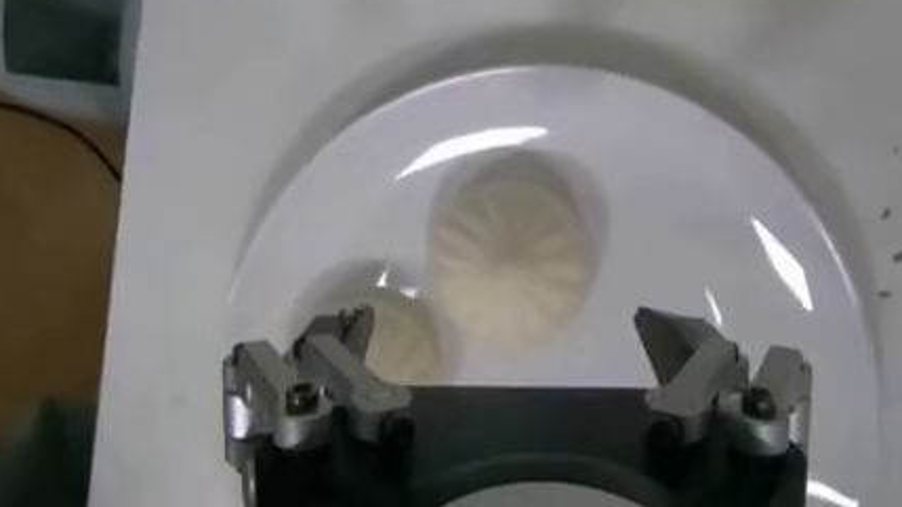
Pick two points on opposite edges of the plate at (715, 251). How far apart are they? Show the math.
True size ~ 29.1 cm
Edge pixels: (307, 162), (875, 365)
Apparent size = sqrt((875 - 307)**2 + (365 - 162)**2) = 603 px
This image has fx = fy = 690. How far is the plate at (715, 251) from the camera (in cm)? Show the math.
Distance = focal length * true size / apparent size = 690 * 29.1 / 603 = 33.3 cm
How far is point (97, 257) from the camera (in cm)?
115.7
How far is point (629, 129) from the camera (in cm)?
33.4
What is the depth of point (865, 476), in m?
0.332
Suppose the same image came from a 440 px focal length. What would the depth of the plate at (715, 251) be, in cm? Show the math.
Distance = focal length * true size / apparent size = 440 * 29.1 / 603 = 21.2 cm
